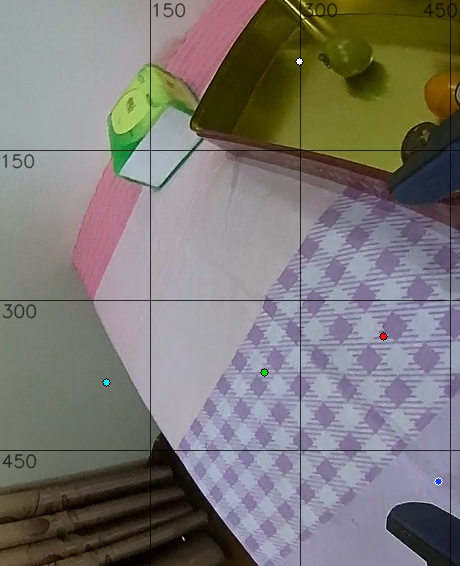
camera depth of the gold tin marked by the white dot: 27.3 cm
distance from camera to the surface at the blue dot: 14.6 cm
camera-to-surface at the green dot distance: 24.2 cm
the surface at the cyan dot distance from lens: 76.0 cm
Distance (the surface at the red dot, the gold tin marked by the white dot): 25.1 cm
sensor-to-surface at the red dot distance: 18.7 cm
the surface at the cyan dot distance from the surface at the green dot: 62.4 cm
